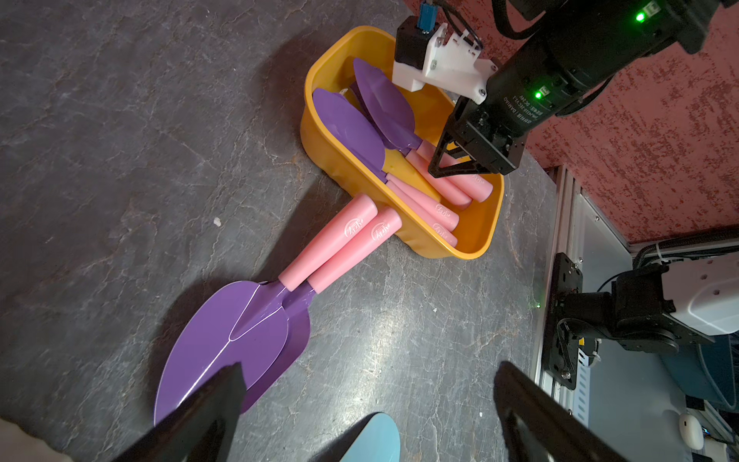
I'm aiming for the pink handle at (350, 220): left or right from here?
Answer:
Should be left.
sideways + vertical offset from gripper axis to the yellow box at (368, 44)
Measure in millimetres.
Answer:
It's 2mm to the right and 130mm up in the gripper's frame.
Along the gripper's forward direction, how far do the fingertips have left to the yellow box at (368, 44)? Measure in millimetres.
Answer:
Estimated 282mm.
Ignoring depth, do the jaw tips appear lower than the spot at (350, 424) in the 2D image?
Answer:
No.
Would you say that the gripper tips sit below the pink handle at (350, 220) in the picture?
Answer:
Yes.
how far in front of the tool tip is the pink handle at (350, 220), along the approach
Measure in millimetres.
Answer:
The pink handle at (350, 220): 144mm.
